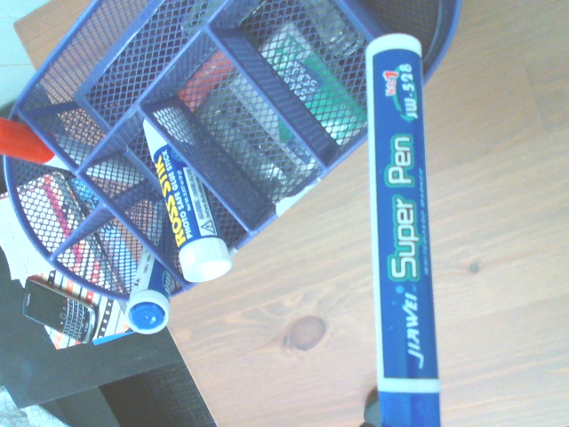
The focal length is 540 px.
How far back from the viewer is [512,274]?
0.315 m

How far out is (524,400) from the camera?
0.338m

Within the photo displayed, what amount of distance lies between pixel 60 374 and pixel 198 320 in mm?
556

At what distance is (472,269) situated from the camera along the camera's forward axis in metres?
0.319

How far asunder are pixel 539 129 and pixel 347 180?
10.6 cm

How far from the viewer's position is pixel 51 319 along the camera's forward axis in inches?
28.64

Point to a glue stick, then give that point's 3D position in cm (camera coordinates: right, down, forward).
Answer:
(182, 218), at (-4.3, 0.4, 22.6)

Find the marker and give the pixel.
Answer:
[404,222]

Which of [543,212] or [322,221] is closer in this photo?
[543,212]

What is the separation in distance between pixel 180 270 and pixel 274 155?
71 millimetres

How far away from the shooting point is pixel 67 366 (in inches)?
32.21

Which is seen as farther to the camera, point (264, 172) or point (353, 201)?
point (353, 201)

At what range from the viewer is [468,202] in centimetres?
30.7

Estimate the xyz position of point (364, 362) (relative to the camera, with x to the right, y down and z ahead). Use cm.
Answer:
(5.2, 10.1, 35.6)

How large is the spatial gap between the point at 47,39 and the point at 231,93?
6.06 inches

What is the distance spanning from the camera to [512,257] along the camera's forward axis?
31.2 centimetres

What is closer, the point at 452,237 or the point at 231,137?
the point at 231,137

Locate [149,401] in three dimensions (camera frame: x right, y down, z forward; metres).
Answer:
(-0.352, 0.499, 1.406)

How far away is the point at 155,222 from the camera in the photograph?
0.261m
